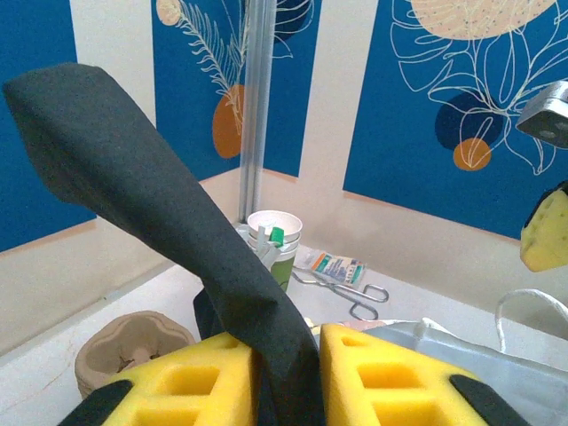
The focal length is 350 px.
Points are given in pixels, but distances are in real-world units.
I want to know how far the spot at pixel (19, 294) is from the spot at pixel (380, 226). about 64.4 cm
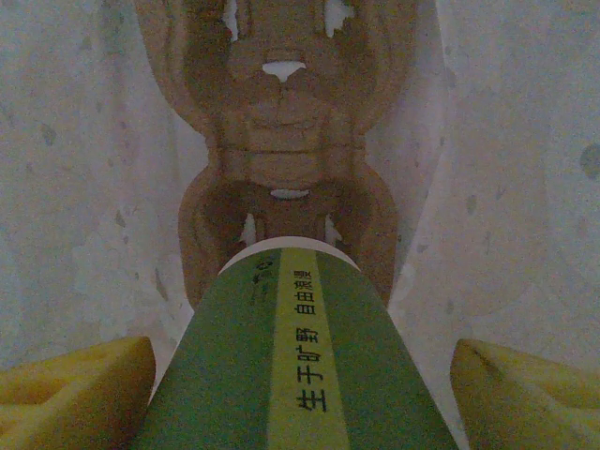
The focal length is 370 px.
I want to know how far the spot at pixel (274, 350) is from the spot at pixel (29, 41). about 20.7 cm
